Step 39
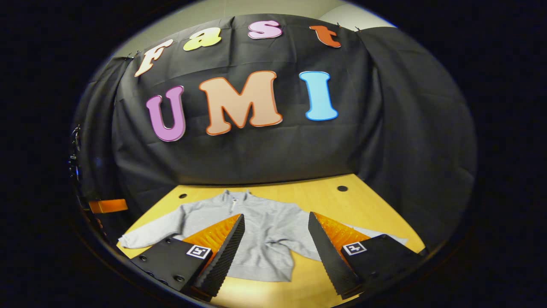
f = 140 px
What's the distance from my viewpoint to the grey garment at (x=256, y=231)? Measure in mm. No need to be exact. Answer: 382
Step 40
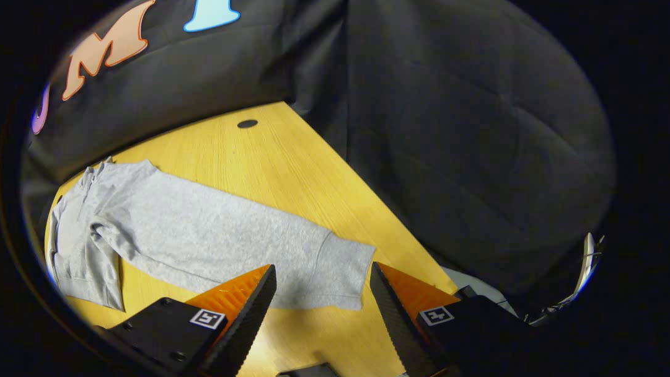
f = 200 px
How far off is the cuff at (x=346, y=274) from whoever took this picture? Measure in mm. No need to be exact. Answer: 201
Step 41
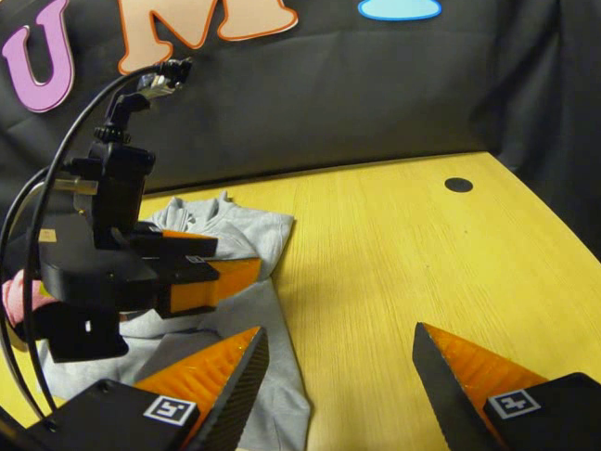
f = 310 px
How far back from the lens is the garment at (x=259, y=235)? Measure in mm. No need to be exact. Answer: 464
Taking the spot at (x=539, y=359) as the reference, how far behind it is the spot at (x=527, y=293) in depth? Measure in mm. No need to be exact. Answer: 76
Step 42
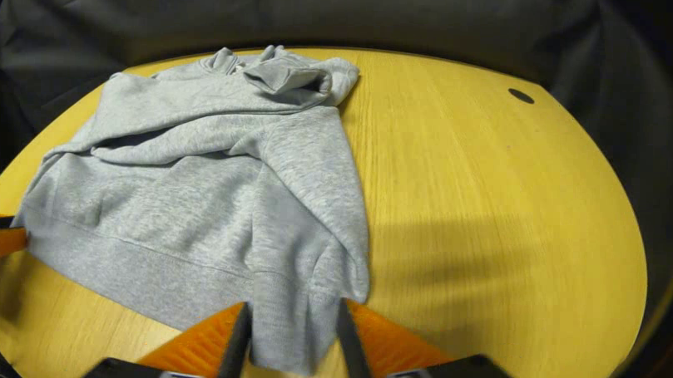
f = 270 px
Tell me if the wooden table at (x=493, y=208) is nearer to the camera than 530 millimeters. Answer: Yes
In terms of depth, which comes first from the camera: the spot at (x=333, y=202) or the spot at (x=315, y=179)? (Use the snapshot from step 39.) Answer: spot at (x=333, y=202)
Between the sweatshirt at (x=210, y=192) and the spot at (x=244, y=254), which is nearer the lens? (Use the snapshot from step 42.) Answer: spot at (x=244, y=254)
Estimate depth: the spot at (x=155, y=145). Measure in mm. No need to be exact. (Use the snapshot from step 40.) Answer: 396
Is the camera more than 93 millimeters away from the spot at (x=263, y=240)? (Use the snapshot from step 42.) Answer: Yes
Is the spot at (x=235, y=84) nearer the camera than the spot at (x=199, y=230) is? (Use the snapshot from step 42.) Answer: No
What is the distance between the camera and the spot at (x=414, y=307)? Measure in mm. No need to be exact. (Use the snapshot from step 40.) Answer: 81
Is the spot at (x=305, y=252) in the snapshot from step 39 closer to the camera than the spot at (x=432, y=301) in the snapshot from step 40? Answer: No
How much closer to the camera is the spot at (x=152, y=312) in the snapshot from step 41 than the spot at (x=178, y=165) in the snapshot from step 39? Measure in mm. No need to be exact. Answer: 306
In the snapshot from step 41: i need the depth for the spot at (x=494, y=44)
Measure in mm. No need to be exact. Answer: 440
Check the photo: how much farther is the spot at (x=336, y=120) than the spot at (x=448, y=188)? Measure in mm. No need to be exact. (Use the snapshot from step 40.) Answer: 214
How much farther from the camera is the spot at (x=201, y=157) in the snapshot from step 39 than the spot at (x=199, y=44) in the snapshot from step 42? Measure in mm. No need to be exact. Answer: 177
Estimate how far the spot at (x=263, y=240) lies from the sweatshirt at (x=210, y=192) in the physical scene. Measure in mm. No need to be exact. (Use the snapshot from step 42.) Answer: 71
